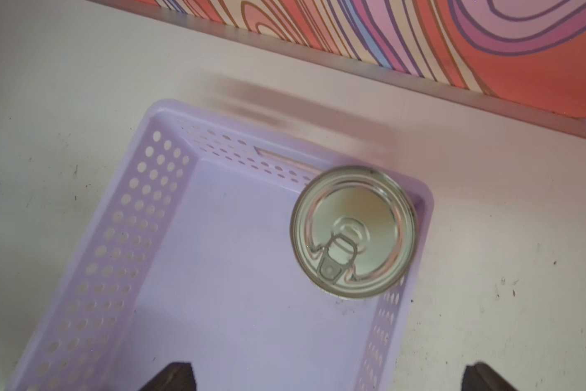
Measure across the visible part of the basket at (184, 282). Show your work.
Physical size ≈ 26.8 cm
Edges: (61, 281), (389, 384)
Apparent size = √((389 − 61)² + (384 − 281)²) = 344 px
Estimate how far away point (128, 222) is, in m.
0.258
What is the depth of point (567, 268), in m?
0.297
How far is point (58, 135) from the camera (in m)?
0.325
